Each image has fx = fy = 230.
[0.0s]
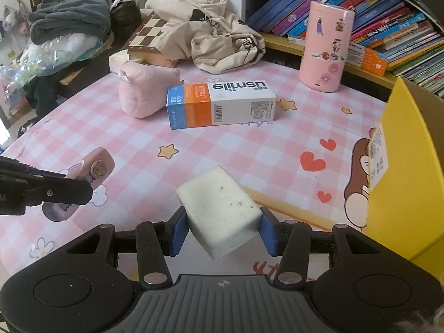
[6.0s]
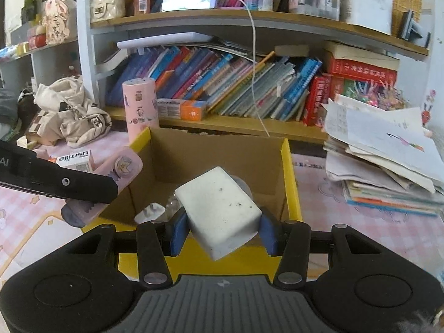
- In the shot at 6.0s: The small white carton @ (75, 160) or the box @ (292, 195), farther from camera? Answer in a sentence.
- It's the small white carton.
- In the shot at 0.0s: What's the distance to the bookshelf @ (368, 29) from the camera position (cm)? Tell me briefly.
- Depth: 37.7 centimeters.
